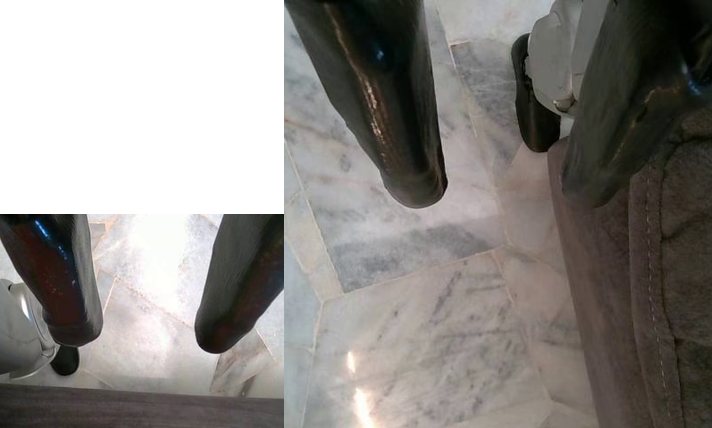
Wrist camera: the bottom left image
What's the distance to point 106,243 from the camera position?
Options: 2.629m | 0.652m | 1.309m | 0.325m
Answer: 0.652m
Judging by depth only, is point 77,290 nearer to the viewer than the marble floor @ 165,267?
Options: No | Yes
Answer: Yes
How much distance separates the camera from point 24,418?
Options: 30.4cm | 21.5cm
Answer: 21.5cm
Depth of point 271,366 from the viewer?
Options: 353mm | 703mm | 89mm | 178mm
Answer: 703mm
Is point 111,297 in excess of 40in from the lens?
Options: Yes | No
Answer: No
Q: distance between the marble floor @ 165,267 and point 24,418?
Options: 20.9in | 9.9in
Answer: 20.9in
